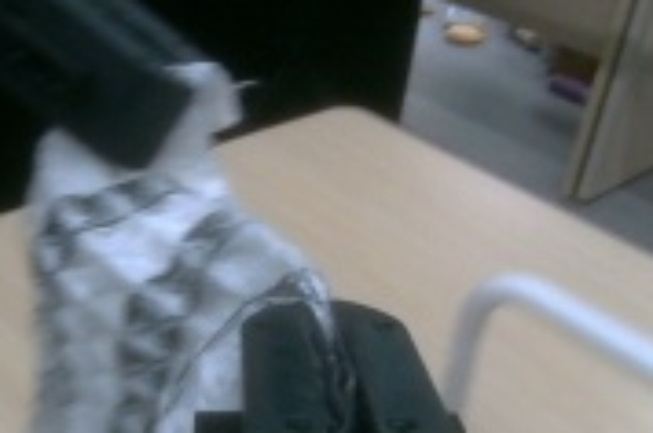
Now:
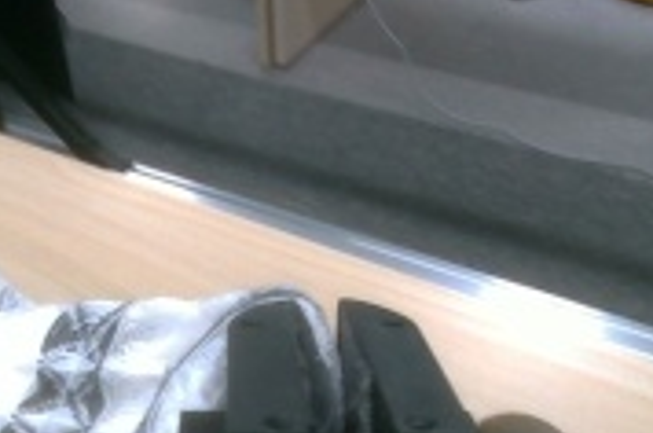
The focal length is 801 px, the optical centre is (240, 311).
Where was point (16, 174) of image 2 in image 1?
[488, 196]
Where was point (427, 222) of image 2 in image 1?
out of view
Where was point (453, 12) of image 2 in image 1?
out of view
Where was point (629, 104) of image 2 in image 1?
out of view
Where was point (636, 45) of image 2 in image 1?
out of view
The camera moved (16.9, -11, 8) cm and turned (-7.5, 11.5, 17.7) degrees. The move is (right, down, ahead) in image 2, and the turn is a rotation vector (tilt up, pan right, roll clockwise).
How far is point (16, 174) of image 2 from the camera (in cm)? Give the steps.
Match in image 1: (488, 196)
Lens distortion: small
Without the rotation = (488, 196) rotated by (7.5, -11.5, -17.7) degrees = (265, 48)
Disparity in x = 265 - 16 = 249 px
Pixels from centre = 265 - 240 = 25 px
Depth = (focal length × move right - pixels from centre × move ahead) / disparity = (801 × 16.9 - 25 × 8) / 249 = (13536.9 - 200) / 249 = 13336.9 / 249 = 53.6 cm
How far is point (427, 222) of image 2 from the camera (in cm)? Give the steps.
Match in image 1: out of view, so can't triangulate
Estimated depth ≈ 142.7 cm
